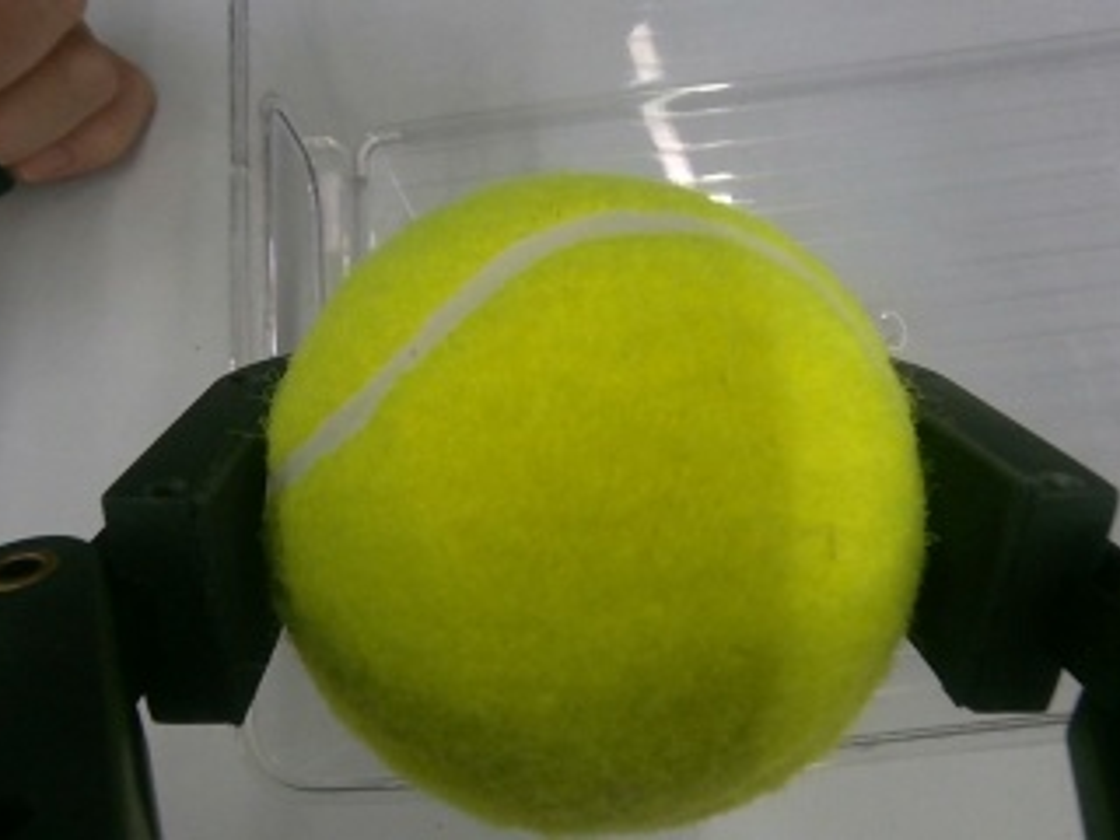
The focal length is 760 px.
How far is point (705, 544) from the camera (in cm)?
6.7
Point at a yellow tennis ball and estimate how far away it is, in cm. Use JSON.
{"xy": [596, 516], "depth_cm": 6.6}
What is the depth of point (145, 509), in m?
0.069
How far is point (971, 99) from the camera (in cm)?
20.6
